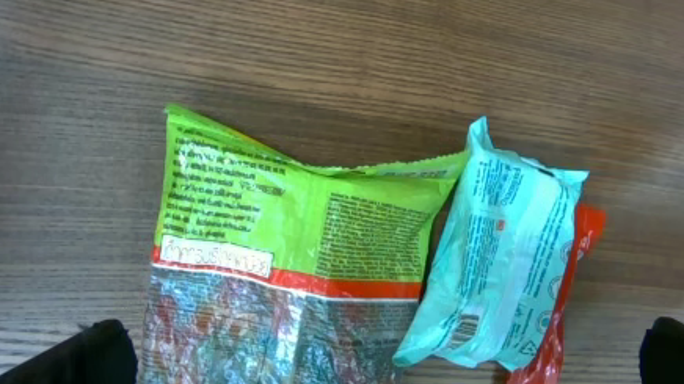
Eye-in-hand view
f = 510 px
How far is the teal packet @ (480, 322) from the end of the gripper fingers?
6.5 inches
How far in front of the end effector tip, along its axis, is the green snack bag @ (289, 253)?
4.7 inches
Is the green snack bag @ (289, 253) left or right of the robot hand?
left
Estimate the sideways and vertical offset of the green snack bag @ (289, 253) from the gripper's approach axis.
1.8 inches left; 2.5 inches down
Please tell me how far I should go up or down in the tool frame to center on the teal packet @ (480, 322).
4.1 inches down
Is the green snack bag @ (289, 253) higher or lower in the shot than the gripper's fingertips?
higher
